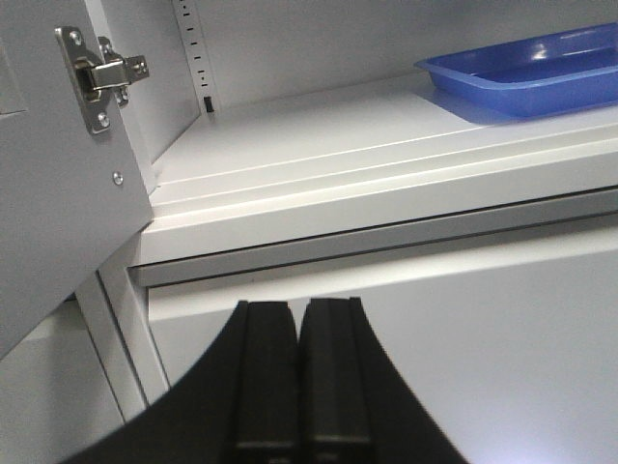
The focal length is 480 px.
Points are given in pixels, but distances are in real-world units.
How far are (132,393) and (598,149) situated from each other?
371 mm

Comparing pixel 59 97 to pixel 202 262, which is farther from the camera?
pixel 202 262

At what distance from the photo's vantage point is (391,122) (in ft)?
1.496

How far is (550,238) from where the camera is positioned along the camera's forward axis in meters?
0.327

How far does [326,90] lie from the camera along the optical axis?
725 mm

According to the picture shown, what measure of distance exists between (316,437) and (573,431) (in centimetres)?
39.6

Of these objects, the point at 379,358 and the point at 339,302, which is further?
the point at 339,302

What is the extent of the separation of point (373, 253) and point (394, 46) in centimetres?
46.2

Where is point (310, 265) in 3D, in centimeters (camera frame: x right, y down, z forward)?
(0.9, 4.0, 34.2)

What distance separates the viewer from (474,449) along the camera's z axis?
1.251 ft

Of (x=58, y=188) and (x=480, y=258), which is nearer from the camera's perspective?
(x=58, y=188)

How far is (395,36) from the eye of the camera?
69.8 cm

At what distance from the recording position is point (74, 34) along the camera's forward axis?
26.7cm

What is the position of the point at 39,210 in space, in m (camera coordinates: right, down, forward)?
(-0.119, 0.000, 0.221)

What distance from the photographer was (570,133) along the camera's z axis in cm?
32.2

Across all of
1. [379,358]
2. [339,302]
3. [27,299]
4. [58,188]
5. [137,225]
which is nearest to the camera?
[379,358]

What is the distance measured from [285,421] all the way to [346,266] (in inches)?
10.49

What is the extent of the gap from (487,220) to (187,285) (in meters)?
0.213

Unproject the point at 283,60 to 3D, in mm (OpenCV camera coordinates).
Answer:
(-21, -221, 706)

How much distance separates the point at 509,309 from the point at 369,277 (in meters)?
0.100

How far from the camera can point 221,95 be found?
0.720 metres

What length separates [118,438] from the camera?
0.217ft

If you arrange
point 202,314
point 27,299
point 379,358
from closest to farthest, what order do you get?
point 379,358 → point 27,299 → point 202,314
